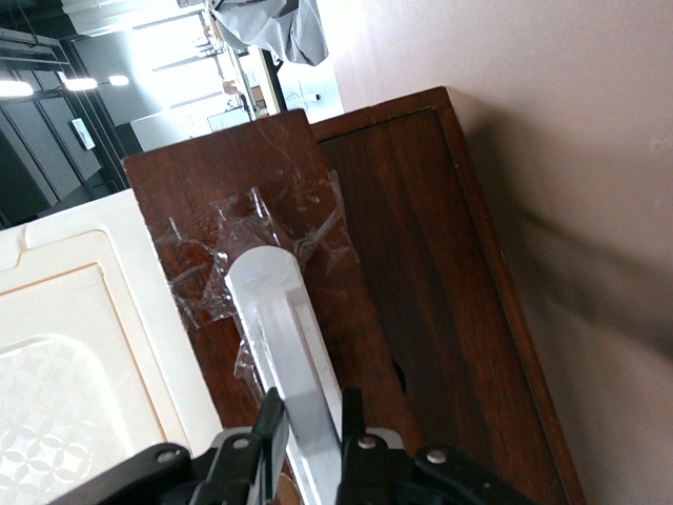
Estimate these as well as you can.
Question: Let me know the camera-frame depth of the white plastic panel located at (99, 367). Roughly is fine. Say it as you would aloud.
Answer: twenty-five centimetres

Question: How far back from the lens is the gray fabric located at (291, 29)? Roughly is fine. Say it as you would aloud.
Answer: ninety-seven centimetres

